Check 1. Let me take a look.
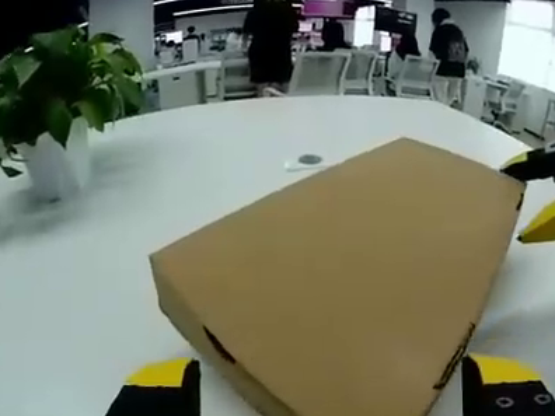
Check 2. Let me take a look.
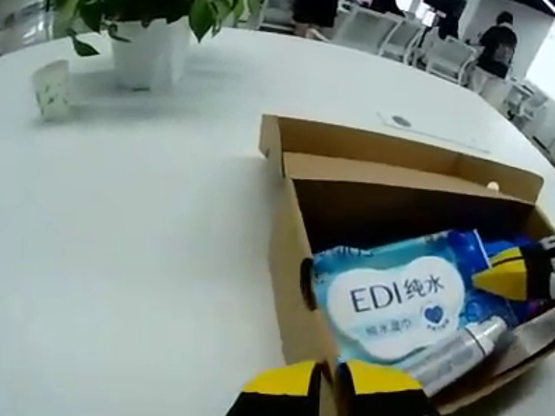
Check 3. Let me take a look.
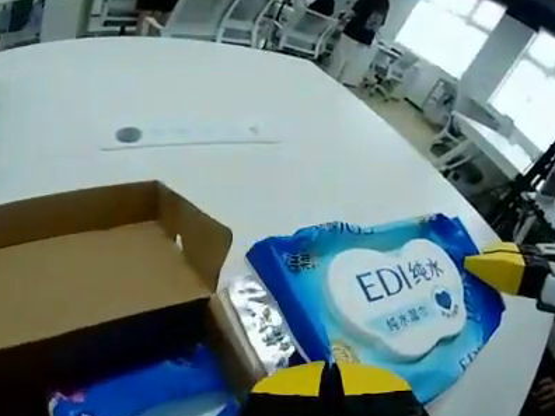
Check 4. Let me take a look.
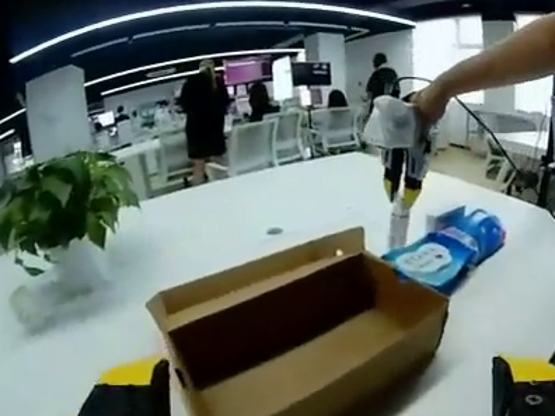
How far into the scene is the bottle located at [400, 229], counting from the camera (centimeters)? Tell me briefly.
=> Estimated at 49.3 cm.
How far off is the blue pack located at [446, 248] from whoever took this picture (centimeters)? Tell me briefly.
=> Depth: 46.8 cm.
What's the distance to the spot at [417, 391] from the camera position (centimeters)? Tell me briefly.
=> 26.1 cm, roughly.
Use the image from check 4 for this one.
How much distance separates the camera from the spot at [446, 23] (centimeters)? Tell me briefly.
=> It's about 417.8 cm away.
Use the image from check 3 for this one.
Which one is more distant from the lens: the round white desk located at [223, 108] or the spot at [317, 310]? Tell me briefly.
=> The round white desk located at [223, 108].
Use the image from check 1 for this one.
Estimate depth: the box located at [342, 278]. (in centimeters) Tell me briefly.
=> Somewhere near 12.8 cm.
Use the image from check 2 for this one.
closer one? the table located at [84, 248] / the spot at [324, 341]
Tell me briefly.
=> That's the spot at [324, 341].
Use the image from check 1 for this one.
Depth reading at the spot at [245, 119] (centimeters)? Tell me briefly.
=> Maybe 73.5 cm.
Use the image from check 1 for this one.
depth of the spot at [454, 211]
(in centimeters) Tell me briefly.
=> The depth is 17.3 cm.
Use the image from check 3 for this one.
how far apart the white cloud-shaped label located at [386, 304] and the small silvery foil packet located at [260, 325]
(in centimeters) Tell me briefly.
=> Estimated: 14.1 cm.
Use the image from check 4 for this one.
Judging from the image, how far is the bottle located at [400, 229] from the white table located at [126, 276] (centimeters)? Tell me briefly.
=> Around 58.3 cm.
